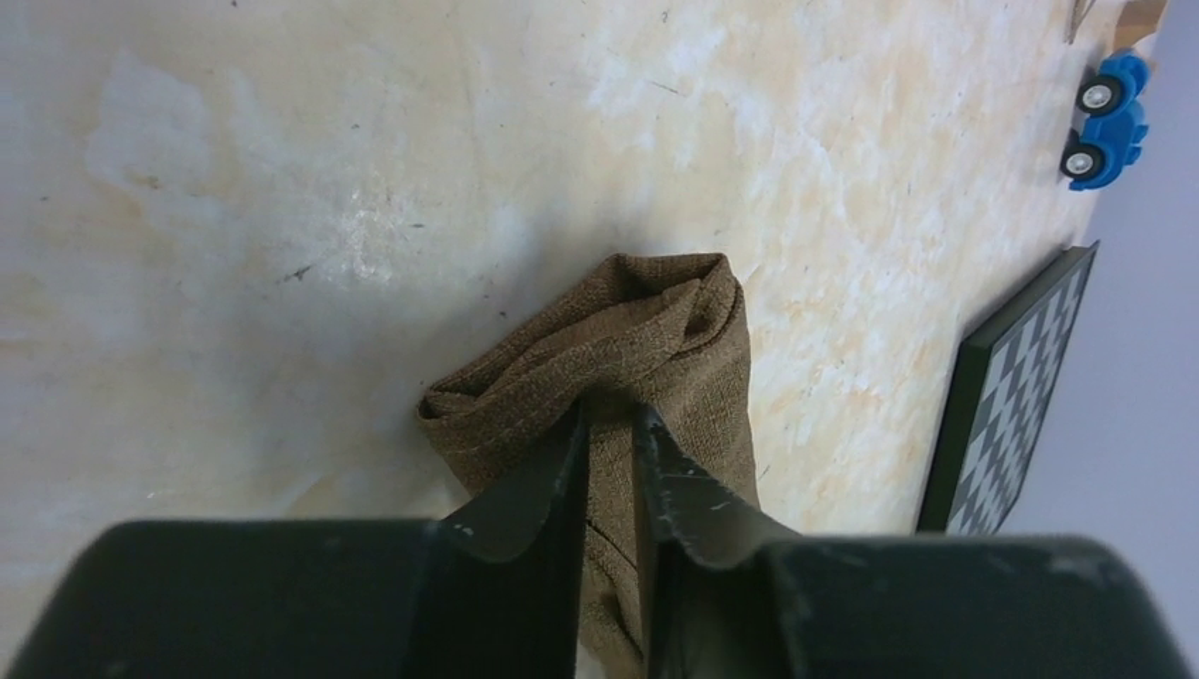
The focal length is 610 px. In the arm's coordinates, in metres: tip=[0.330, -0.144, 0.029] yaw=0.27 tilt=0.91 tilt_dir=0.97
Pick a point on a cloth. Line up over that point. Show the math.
Cloth: pixel (638, 338)
Spot straight below the gripper: (609, 418)
Gap right in the image: about -0.001 m
Gap up in the image: about 0.023 m
Image right, in the arm's axes = (cos(yaw), sin(yaw)) = (cos(0.27), sin(0.27)) = (0.964, 0.267)
Image up, in the arm's axes = (-sin(yaw), cos(yaw)) = (-0.267, 0.964)
Move = gap right * image right + gap up * image up = -0.001 * (0.964, 0.267) + 0.023 * (-0.267, 0.964) = (-0.007, 0.022) m
Target = tip + move = (0.330, -0.144) + (-0.007, 0.022) = (0.323, -0.122) m
Length of the move = sqrt((-0.007)^2 + 0.022^2) = 0.023 m
Lined up before moving (within 0.02 m)? 0.023 >= 0.02, so no
